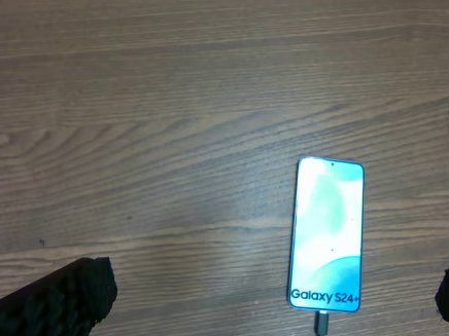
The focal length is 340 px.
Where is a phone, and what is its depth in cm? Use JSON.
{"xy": [329, 214], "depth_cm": 35.7}
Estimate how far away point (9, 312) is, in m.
0.060
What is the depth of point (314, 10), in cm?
42.3
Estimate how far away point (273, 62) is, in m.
0.399
